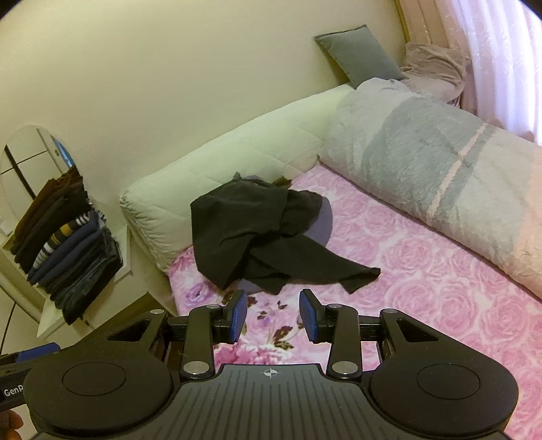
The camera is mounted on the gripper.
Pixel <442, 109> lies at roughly 62.9 centimeters from the camera.
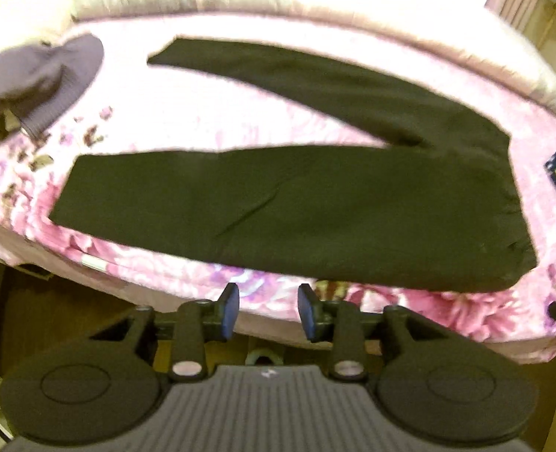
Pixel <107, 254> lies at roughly 34.8 centimeters from the camera.
